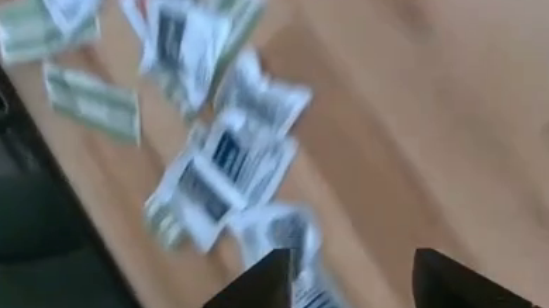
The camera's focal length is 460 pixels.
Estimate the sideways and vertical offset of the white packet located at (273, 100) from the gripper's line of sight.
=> 3.1 cm to the left / 1.8 cm up.
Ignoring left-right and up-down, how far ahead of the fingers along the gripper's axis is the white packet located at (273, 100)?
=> 12.2 cm.
